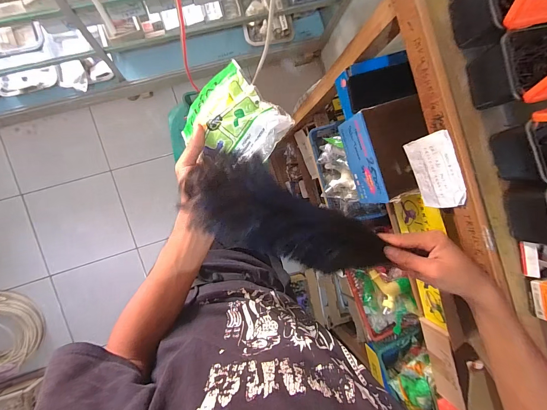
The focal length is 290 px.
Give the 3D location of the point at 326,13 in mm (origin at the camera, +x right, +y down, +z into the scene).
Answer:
(254, -914, 1379)

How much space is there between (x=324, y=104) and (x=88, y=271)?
1.468m

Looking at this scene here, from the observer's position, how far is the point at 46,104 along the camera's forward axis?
1286mm

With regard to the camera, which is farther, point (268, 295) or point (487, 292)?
point (268, 295)

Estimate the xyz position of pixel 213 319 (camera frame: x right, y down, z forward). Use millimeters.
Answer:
(-83, 158, 399)

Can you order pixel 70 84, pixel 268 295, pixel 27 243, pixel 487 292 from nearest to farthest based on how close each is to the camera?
pixel 487 292 → pixel 268 295 → pixel 70 84 → pixel 27 243

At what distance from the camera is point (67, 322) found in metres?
1.438

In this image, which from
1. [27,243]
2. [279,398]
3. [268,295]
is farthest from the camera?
[27,243]

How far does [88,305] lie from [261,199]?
5.235ft

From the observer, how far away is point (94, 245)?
1.578 meters

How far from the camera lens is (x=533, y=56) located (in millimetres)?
361

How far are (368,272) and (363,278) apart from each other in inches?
0.83

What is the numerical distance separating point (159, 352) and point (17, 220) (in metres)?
1.455

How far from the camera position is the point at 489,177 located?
38.7 cm

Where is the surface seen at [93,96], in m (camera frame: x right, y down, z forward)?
(-0.813, -0.490, 1.307)

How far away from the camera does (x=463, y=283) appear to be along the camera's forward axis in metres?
0.354

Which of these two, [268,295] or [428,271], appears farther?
[268,295]

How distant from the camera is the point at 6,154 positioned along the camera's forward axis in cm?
137.6

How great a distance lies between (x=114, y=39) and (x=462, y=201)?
1390mm

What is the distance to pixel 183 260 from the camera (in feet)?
1.292

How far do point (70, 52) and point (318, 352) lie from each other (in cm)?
151.8

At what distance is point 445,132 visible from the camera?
0.397m

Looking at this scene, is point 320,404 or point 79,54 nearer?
point 320,404
